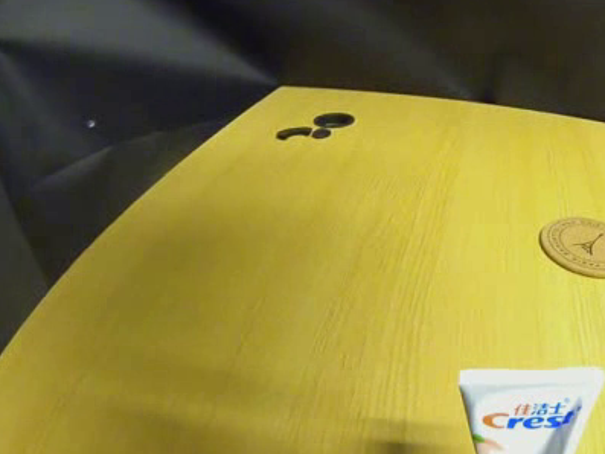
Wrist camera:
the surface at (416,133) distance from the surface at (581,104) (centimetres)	26.1
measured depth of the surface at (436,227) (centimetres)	42.2
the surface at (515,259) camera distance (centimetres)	37.3
